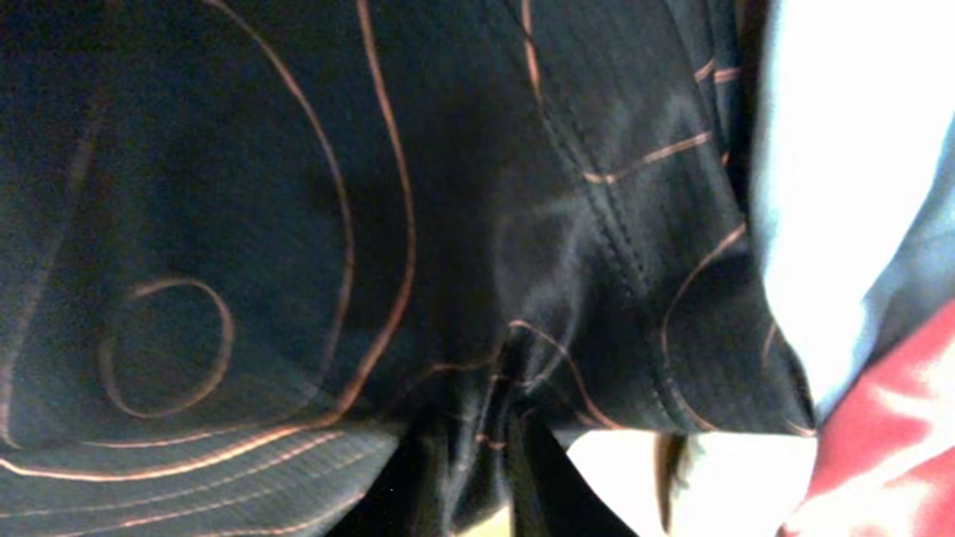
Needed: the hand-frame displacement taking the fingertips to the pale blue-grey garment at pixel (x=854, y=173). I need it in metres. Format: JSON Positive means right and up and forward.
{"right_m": 0.059, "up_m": 0.053, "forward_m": 0.001}
